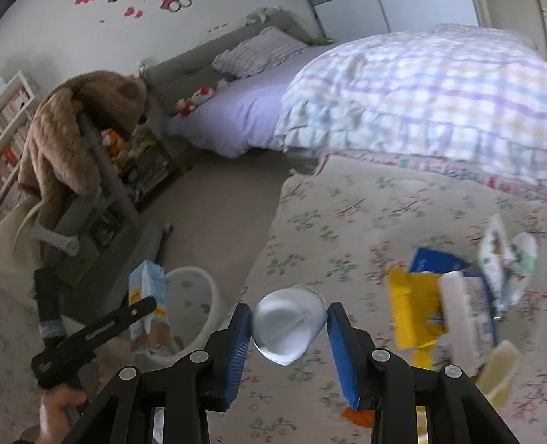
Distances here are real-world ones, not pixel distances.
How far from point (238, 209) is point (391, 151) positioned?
768 mm

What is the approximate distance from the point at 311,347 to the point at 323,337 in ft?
0.056

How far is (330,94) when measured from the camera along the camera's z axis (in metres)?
0.457

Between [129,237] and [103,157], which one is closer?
[103,157]

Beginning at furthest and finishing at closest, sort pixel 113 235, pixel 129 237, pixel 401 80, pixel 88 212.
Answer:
pixel 113 235
pixel 129 237
pixel 88 212
pixel 401 80

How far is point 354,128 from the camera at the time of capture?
16.69 inches

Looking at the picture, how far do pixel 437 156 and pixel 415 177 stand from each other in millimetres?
60

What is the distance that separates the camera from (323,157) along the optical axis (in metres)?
0.467

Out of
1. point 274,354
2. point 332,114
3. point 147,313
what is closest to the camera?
point 274,354

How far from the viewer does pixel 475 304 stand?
14.6cm

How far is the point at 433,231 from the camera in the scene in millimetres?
273

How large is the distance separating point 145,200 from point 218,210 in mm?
827

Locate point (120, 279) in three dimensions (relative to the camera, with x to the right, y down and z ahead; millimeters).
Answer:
(-685, 233, 926)

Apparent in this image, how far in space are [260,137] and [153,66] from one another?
1254 millimetres

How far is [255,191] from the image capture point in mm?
1110

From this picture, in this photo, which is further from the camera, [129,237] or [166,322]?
[129,237]

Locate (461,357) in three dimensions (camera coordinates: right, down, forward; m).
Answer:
(0.150, 0.105, 0.132)

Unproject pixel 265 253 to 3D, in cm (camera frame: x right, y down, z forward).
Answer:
(-1.2, 4.8, 37.0)

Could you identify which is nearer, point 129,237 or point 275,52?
point 129,237

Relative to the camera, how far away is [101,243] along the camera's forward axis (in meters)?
1.427

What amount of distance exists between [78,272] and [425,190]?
1.900m

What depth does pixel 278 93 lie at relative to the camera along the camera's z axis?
701 mm

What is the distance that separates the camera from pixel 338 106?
45.3 cm
